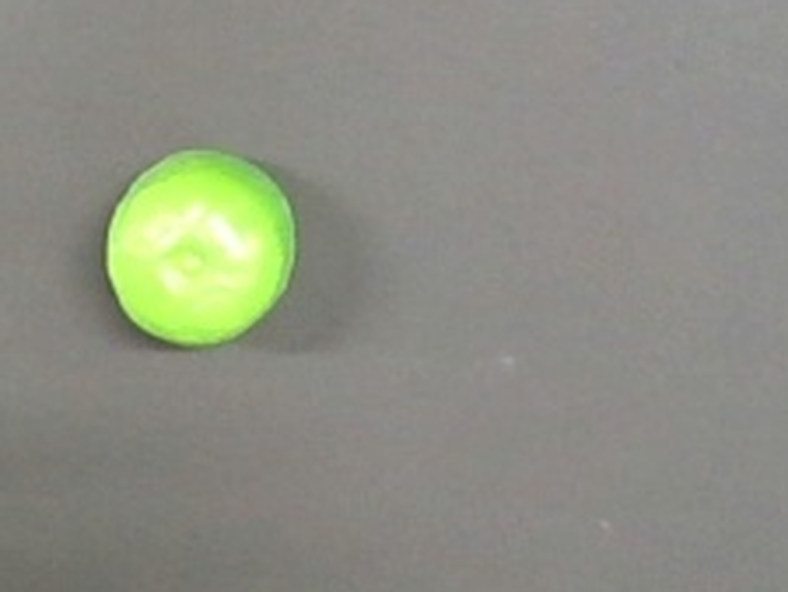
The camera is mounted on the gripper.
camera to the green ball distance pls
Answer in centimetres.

51.8 cm

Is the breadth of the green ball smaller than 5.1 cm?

no

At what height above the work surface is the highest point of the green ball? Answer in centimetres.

7.2 cm

